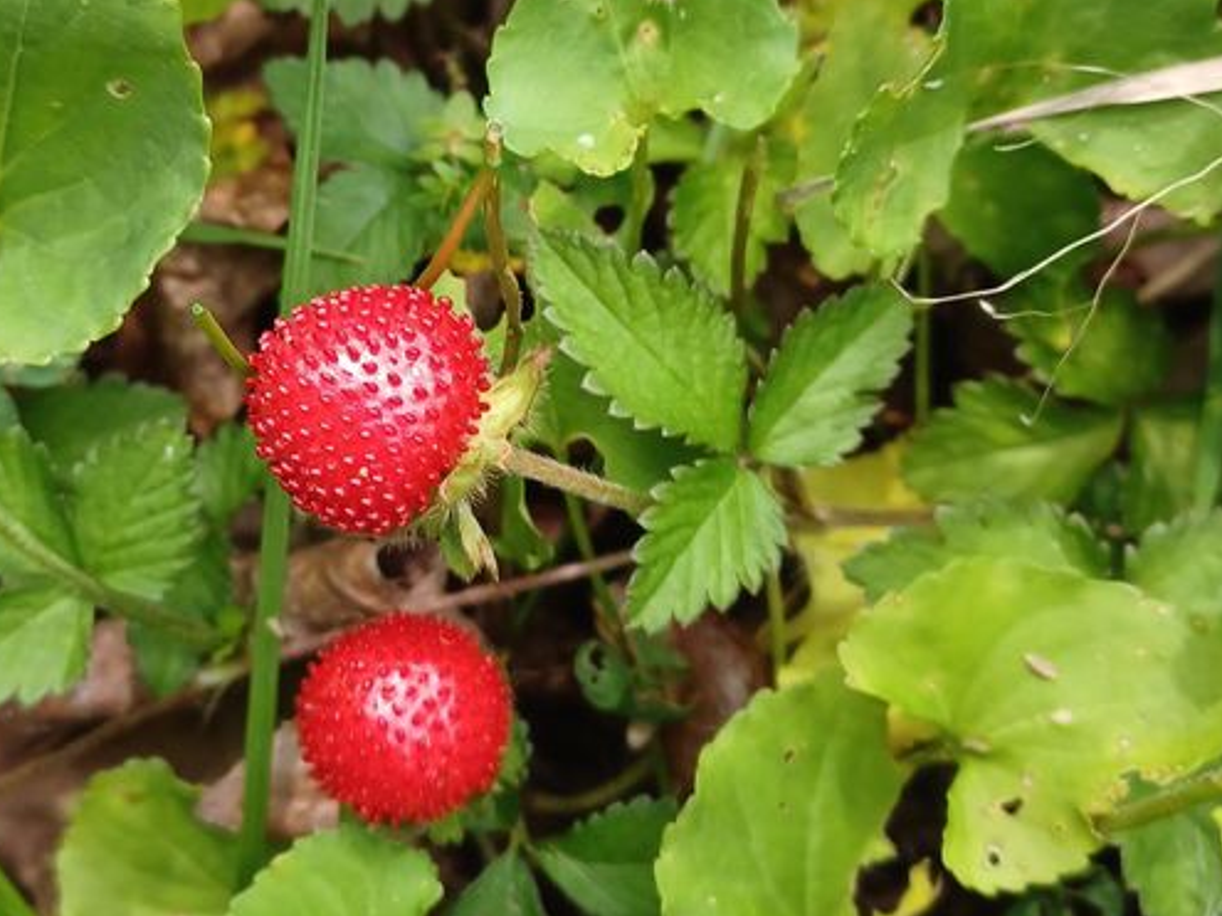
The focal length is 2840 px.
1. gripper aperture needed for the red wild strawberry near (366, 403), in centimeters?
1.2 cm.
